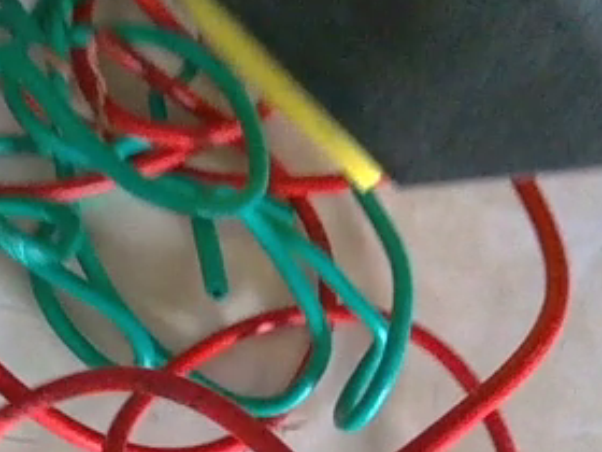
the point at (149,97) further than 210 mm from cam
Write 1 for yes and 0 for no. 0
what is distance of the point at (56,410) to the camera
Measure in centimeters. 12.7
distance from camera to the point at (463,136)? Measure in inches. 3.6
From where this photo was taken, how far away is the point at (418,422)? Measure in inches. 5.7
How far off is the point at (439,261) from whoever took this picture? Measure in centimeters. 15.8
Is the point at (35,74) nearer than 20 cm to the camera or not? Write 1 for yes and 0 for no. 1
